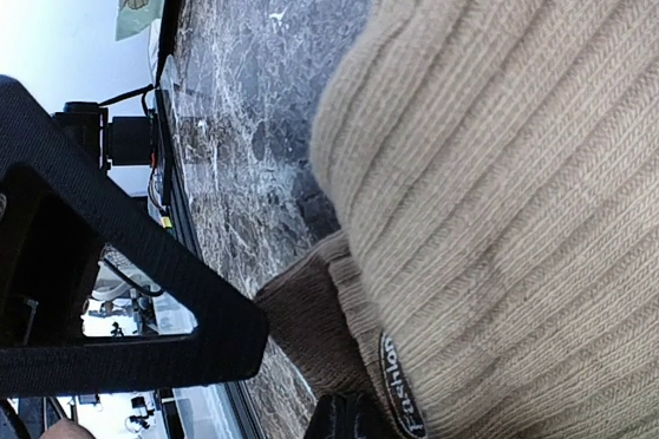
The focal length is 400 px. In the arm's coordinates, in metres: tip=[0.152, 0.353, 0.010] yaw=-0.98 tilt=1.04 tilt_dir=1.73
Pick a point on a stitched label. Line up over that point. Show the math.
Stitched label: at (406, 413)
Going straight down, the gripper lands at: (363, 406)
Error right in the picture ~ 0.017 m
Error up in the picture ~ 0.006 m
Picture right, in the arm's axes = (cos(yaw), sin(yaw)) = (cos(-0.98), sin(-0.98)) = (0.557, -0.830)
Picture up, in the arm's axes = (-sin(yaw), cos(yaw)) = (0.830, 0.557)
Move = error right * picture right + error up * picture up = 0.017 * (0.557, -0.830) + 0.006 * (0.830, 0.557) = (0.014, -0.011) m
Target = tip + move = (0.152, 0.353) + (0.014, -0.011) = (0.166, 0.342) m
Length of the move = sqrt(0.014**2 + (-0.011)**2) = 0.018 m
Already lined up (within 0.02 m)? 0.018 < 0.02, so yes
